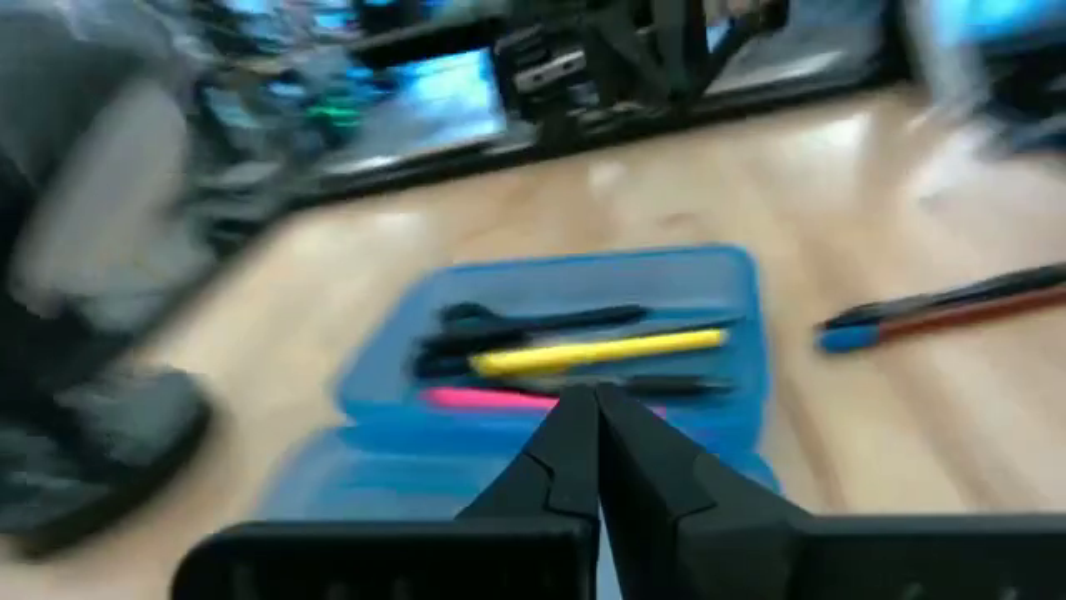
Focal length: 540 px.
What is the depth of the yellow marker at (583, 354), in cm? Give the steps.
Physical size: about 14.6 cm
Endpoints: (474, 367), (727, 339)
Size in the image = sqrt((727 - 474)^2 + (367 - 339)^2) = 255 px
Distance from the camera = focal length * physical size / size in the image = 540 * 14.6 / 255 = 30.9 cm
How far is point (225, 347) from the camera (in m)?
0.44
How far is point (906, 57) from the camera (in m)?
0.54
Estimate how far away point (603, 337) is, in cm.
33.5
